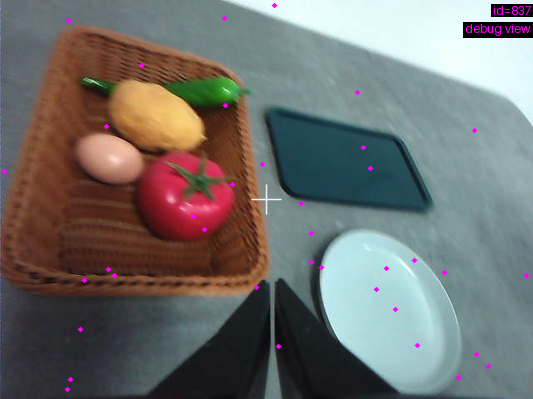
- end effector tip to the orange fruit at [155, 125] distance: 29 cm
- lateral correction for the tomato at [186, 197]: left 7 cm
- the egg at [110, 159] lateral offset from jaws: left 15 cm
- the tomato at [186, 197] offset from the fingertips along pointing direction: 19 cm
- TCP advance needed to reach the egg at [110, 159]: 22 cm
